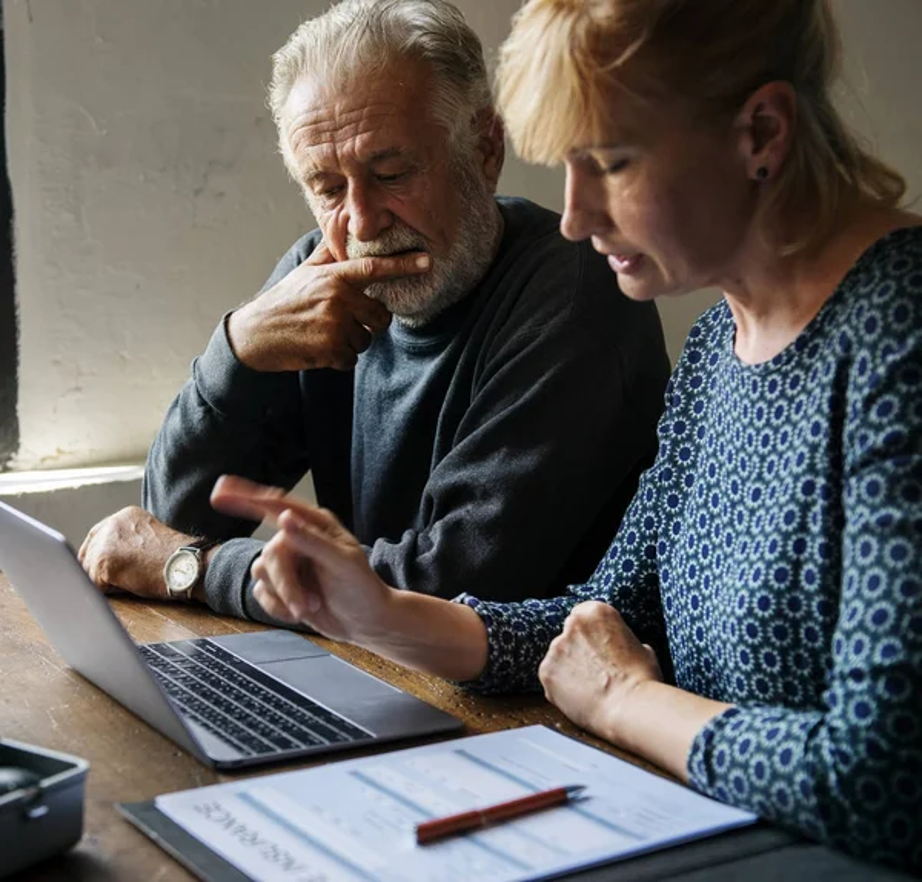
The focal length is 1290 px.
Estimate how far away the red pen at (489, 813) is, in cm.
88.3
